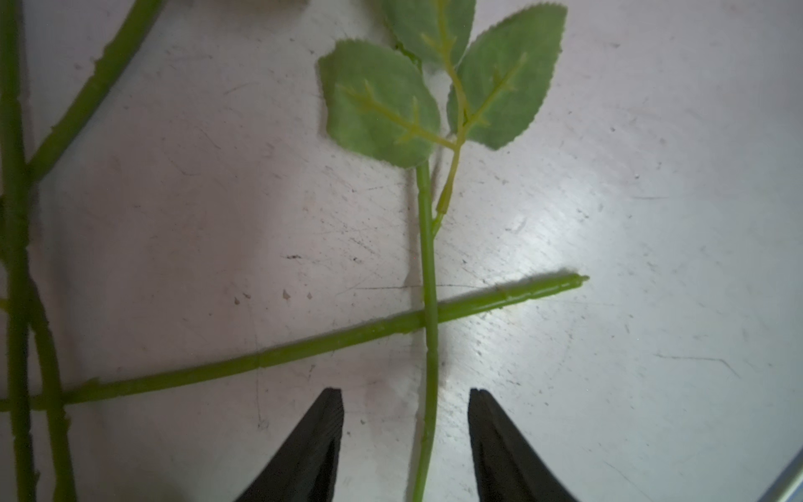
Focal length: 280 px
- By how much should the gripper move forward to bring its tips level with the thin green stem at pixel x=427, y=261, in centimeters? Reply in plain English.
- Projected onto the approach axis, the distance from the fingertips to the thin green stem at pixel x=427, y=261 comes to 3.2 cm.
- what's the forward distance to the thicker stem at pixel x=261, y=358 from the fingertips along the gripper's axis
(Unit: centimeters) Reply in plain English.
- The along-axis distance from the fingertips to the thicker stem at pixel x=261, y=358 works out to 2.1 cm.
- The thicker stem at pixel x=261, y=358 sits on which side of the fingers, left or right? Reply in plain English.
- The lateral correction needed for the thicker stem at pixel x=261, y=358 is to the left.
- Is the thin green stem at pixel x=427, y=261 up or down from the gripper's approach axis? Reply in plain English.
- In the tool frame, the vertical direction toward the thin green stem at pixel x=427, y=261 is up.
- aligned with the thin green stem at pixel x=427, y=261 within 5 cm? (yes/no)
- yes
